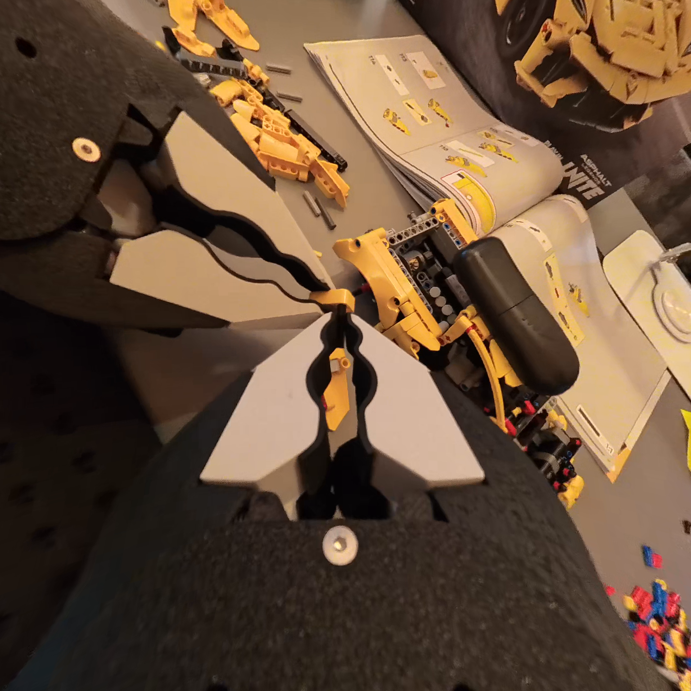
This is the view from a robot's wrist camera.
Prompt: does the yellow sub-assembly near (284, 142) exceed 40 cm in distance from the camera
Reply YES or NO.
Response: NO.

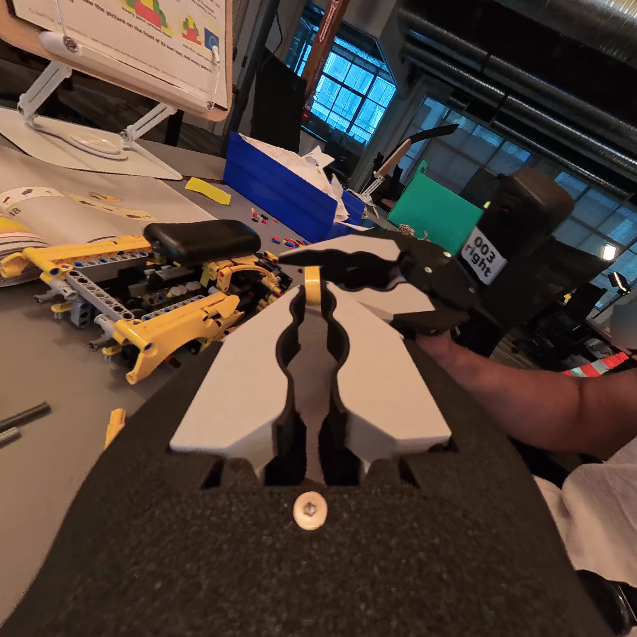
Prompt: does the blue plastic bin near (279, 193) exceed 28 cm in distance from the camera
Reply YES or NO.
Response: YES.

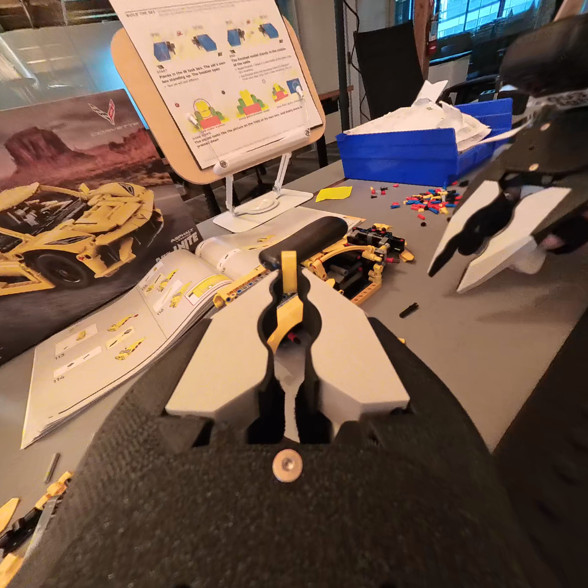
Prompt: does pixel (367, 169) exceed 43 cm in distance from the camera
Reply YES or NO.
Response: YES.

